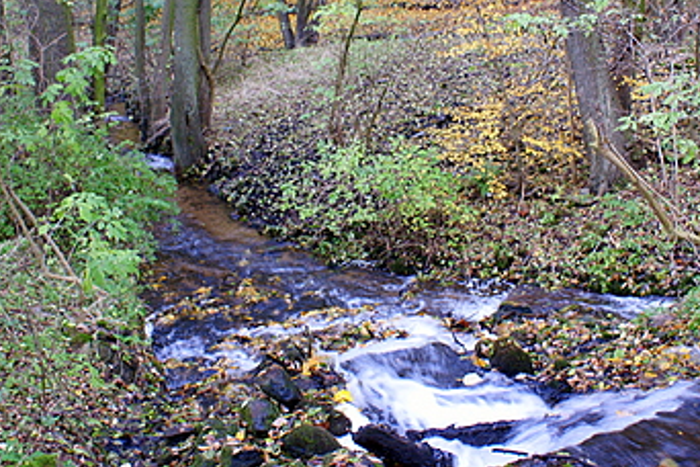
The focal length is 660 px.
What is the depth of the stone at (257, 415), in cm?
482.2
